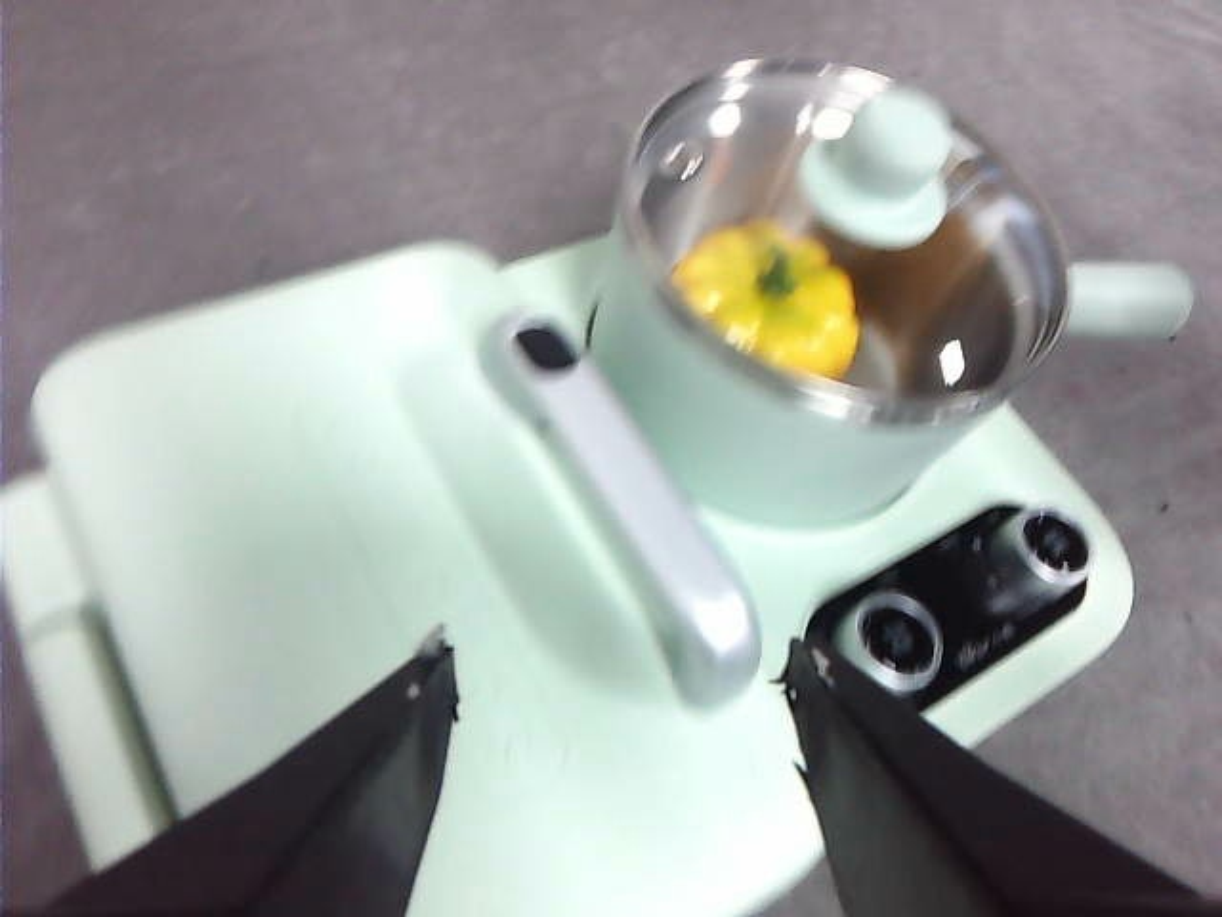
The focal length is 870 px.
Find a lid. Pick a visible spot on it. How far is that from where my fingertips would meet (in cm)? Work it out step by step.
Where the fingertips would meet: pixel (632, 668), depth ≈ 12.3 cm
Lid: pixel (837, 153), depth ≈ 28.1 cm
Ahead = object depth - fingertip depth = 28.1 - 12.3 = 15.8 cm
Right of the fingertips ≈ 6.7 cm
Down from the fingertips ≈ -12.8 cm
Straight-line distance = √(ahead² + right² + down²) = √(15.8² + 6.7² + (-12.8)²) = 21.4 cm
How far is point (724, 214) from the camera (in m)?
0.35
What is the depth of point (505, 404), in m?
0.30
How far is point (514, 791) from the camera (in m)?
0.24
